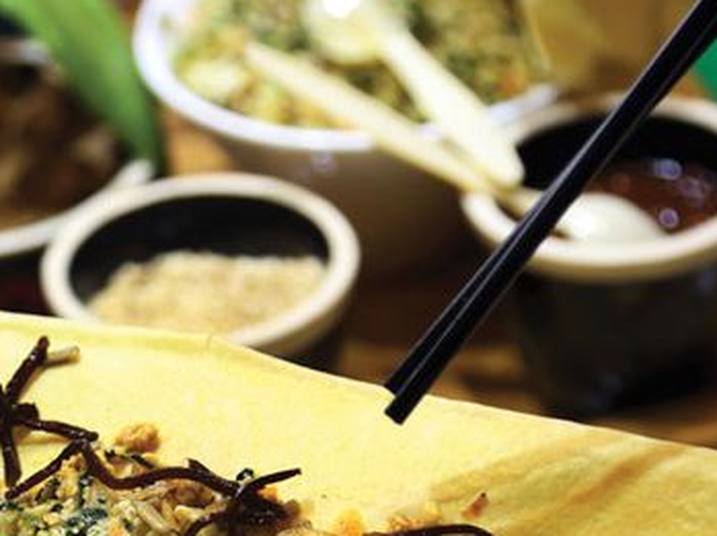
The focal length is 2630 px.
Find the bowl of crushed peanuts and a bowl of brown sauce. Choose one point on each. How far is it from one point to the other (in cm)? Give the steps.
Bowl of crushed peanuts: pixel (210, 261), depth ≈ 79.1 cm
Bowl of brown sauce: pixel (650, 280), depth ≈ 75.0 cm
Offset across the image ≈ 12.6 cm
Depth offset = 79.1 − 75.0 = 4.1 cm
Straight-line distance = √(offset across the image² + depth offset²) = √(12.6² + 4.1²) = 13.3 cm
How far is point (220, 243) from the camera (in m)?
0.800
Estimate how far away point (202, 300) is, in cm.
77.0
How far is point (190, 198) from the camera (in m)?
0.799
